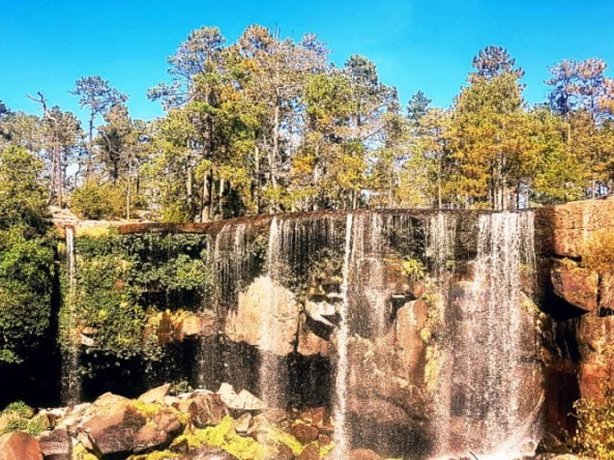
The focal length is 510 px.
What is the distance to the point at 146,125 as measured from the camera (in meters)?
45.4

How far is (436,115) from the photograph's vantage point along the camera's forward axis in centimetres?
3784

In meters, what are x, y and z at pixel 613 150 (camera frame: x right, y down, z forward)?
(18.73, -4.92, 32.50)

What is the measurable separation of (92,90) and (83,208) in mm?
27361

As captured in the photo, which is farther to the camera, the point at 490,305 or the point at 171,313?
the point at 171,313

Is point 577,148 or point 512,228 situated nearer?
point 512,228

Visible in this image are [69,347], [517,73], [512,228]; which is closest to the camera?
[512,228]

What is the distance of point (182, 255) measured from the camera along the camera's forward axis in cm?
2306

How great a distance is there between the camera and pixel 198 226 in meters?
23.0

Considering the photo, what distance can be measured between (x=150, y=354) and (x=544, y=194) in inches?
1132

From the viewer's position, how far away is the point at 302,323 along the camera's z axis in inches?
848

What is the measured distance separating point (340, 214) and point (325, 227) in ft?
2.58

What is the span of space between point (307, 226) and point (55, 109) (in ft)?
176

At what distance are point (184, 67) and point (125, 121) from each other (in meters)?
23.3

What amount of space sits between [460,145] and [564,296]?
61.3 feet

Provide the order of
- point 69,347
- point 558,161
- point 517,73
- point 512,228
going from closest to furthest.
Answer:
point 512,228, point 69,347, point 558,161, point 517,73

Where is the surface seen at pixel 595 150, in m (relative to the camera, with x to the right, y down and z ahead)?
(18.52, -5.16, 34.01)

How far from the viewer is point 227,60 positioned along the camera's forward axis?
1149 inches

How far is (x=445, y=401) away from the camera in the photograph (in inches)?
767

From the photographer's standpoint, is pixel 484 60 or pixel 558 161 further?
pixel 484 60

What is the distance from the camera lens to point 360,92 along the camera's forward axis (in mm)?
39372

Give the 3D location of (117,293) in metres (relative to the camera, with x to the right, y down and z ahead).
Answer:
(-8.60, 2.88, 22.73)

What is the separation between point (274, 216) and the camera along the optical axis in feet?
69.6
